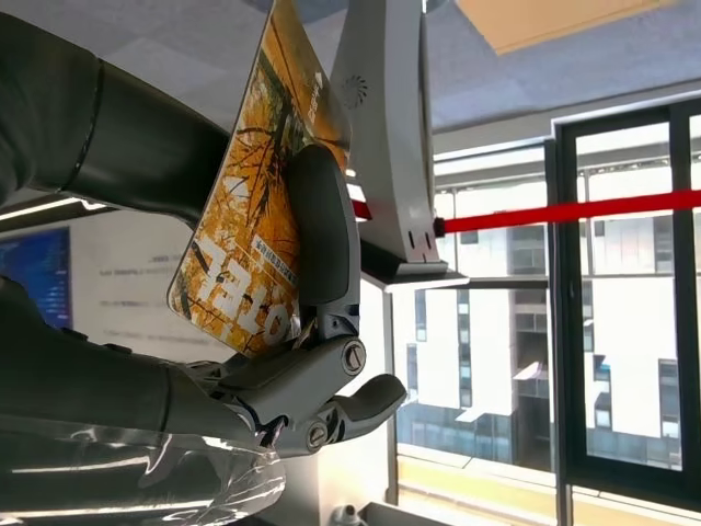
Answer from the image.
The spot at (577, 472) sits 9.7 feet from the camera.
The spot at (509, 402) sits 10.8 feet from the camera.
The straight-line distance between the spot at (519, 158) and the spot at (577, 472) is 6.5 feet.
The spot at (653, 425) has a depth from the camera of 9.3 feet.
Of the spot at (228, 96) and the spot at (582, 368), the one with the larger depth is the spot at (582, 368).
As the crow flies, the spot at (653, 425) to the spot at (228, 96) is 9.8 feet.
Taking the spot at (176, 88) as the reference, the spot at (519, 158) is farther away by 3.0 feet.
